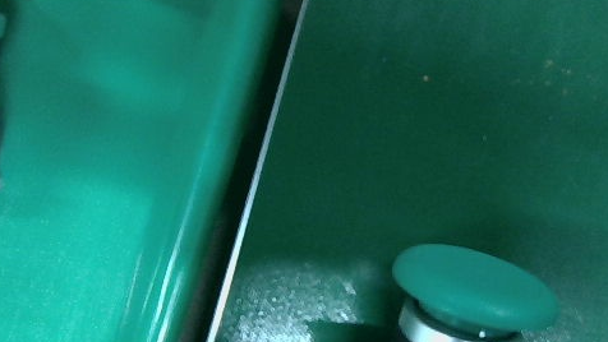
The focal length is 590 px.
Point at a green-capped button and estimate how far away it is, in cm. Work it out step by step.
Position in the image: (474, 291)
Opposite edges: (393, 266), (553, 319)
Size in the image = √((553 − 393)² + (319 − 266)²) = 169 px
Actual size ≈ 3.9 cm
Depth = focal length × actual size / size in the image = 590 × 3.9 / 169 = 13.6 cm
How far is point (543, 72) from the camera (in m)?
0.144
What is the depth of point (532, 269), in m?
0.157
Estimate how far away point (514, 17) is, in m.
0.139
